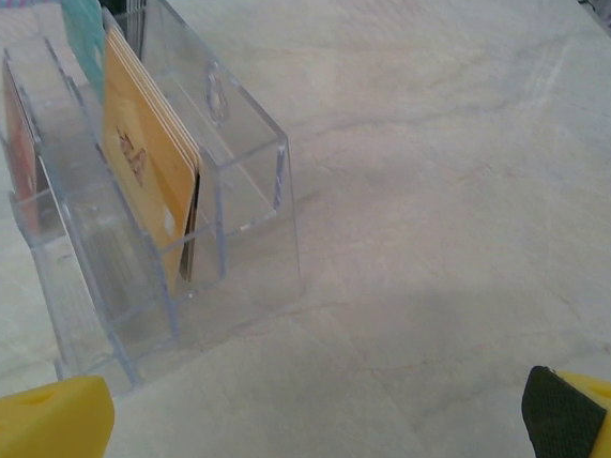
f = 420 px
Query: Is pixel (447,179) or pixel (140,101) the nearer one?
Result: Pixel (140,101) is closer to the camera.
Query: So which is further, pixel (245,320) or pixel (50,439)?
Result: Pixel (245,320) is further.
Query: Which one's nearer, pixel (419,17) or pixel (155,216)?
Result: Pixel (155,216) is nearer.
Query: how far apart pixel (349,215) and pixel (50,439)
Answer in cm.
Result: Just about 17.3 cm.
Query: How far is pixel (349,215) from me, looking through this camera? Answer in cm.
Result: It's roughly 22.6 cm from the lens.
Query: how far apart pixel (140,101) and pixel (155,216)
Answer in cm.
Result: It comes to 3.9 cm.
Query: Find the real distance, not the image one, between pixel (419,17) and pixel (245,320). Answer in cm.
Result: Around 29.5 cm.
